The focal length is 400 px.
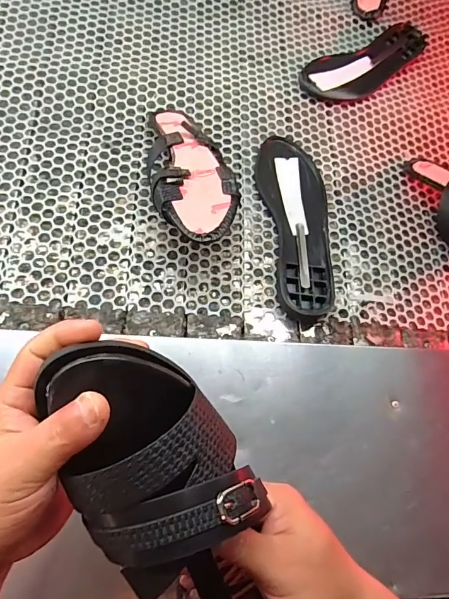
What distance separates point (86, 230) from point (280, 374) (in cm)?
27.2

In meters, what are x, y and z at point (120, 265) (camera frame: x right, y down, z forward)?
(-0.119, -0.039, 0.457)

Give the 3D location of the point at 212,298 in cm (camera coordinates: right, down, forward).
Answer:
(-1.3, -0.1, 46.2)

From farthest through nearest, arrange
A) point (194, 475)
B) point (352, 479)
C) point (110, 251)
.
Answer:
point (110, 251)
point (352, 479)
point (194, 475)

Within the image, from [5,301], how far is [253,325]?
0.878 ft

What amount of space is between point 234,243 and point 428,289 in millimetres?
256

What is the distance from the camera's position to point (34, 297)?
16.82 inches

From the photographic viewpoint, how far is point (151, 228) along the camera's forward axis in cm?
47.7

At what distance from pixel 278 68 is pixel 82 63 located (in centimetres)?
27.5

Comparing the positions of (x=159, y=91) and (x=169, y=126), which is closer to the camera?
(x=169, y=126)

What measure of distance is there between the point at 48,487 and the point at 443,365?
0.44m

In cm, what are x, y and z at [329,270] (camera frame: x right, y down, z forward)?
(12.5, -3.5, 47.9)

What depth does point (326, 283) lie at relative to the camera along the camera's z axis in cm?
47.4

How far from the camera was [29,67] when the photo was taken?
51.6 cm

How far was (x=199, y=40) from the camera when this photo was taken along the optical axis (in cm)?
58.6

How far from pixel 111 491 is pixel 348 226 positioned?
1.421 feet

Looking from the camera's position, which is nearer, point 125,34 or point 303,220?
point 303,220

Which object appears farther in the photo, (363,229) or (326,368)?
(363,229)

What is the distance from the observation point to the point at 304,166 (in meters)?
0.54

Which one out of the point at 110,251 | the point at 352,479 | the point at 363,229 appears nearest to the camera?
the point at 352,479

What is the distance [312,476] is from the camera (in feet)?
1.29

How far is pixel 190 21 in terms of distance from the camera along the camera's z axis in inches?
23.35

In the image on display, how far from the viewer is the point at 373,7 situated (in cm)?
64.0
